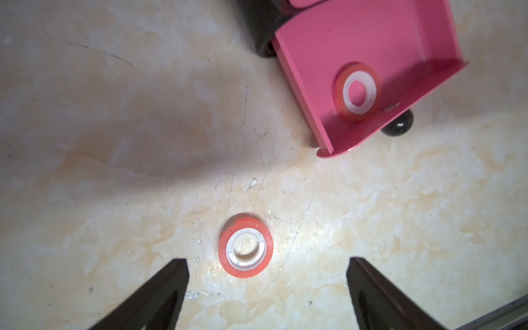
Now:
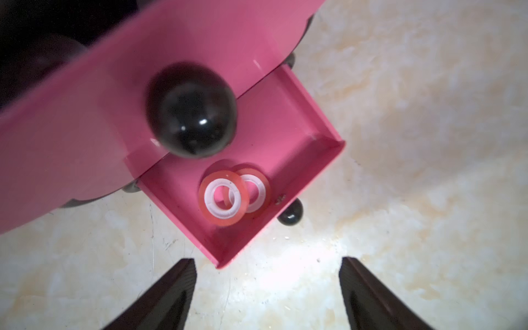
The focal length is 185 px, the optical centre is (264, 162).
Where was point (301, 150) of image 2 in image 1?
[407, 68]
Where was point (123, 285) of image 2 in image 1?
[202, 170]
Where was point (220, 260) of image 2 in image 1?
[334, 148]
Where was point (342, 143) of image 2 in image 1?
[465, 62]
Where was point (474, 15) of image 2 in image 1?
out of view
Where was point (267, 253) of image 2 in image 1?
[353, 169]
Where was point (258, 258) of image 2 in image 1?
[344, 172]
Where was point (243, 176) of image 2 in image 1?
[356, 76]
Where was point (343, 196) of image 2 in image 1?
[427, 130]
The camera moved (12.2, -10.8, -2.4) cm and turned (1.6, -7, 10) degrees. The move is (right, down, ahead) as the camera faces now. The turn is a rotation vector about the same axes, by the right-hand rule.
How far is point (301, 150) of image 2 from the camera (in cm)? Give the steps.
Same point in image 1: (407, 68)
Lens distortion: small, but non-square pixels can throw off triangulation
Estimated depth ~ 21.2 cm
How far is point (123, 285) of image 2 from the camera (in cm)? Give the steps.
Same point in image 1: (202, 170)
Lens distortion: small, but non-square pixels can throw off triangulation
Estimated depth ~ 20.6 cm
